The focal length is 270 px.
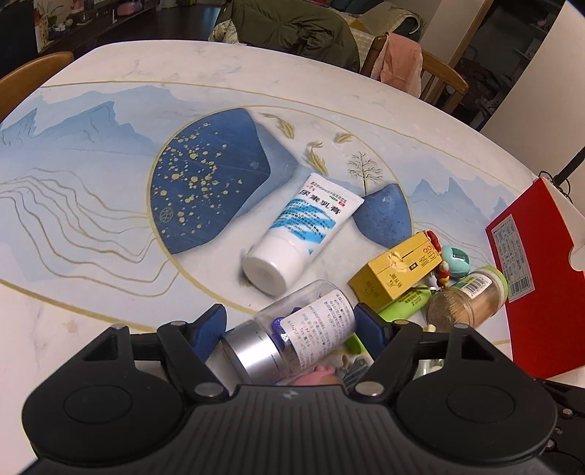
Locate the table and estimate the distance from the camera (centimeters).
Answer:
[110, 278], 15.8 centimeters

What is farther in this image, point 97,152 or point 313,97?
point 313,97

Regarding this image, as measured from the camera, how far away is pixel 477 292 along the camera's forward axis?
176 mm

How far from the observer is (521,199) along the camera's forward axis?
0.235 m

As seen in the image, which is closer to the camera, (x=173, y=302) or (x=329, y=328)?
(x=329, y=328)

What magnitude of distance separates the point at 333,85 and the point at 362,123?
10.5 cm

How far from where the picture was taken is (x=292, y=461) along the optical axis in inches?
1.53

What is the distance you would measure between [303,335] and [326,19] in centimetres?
114.3

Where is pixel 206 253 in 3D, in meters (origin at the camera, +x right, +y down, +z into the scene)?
(-0.059, 0.006, 0.187)

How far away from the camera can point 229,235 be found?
0.200 metres

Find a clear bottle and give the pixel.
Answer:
[293, 331]

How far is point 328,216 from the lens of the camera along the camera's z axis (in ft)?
0.658

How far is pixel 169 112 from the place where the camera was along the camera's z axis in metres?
0.258

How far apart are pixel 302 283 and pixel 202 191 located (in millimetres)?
109

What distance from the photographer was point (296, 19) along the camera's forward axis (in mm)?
817

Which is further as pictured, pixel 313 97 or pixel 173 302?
pixel 313 97

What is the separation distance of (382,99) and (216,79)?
27.5 centimetres

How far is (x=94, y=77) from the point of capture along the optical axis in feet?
0.894

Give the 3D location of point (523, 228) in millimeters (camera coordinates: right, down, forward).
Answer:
(269, -17, 231)
